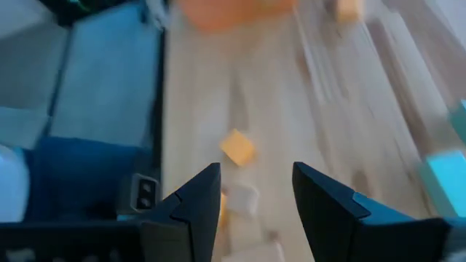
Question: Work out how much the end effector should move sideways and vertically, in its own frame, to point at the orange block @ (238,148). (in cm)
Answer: left by 1.0 centimetres, down by 6.3 centimetres

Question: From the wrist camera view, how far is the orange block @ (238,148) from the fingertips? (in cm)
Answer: 17.6 centimetres

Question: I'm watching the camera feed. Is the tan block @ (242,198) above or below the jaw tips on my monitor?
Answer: below

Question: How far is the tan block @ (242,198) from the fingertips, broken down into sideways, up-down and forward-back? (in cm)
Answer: left by 0.5 centimetres, down by 10.4 centimetres, forward by 12.1 centimetres

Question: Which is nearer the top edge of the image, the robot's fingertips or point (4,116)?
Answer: point (4,116)

